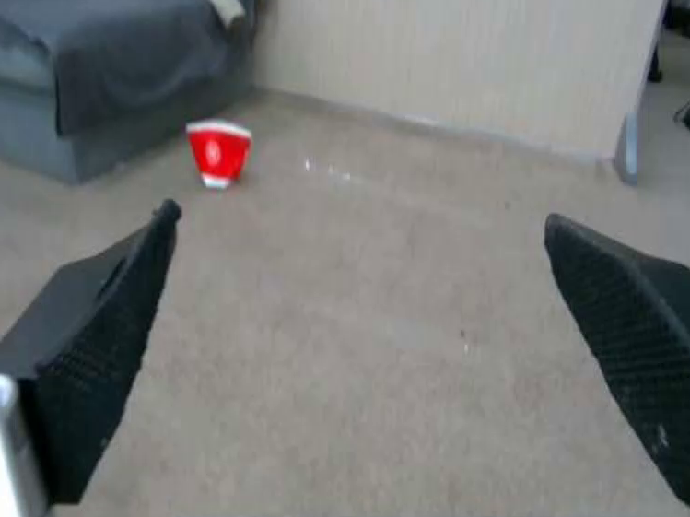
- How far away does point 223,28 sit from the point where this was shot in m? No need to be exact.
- 1.3 meters.
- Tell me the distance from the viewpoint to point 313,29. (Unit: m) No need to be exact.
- 1.4 meters.
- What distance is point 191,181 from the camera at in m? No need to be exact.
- 1.0 meters.
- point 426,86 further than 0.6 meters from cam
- Yes.
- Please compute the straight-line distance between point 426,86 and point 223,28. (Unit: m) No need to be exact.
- 0.6 meters.
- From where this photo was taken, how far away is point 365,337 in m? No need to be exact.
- 0.7 meters.
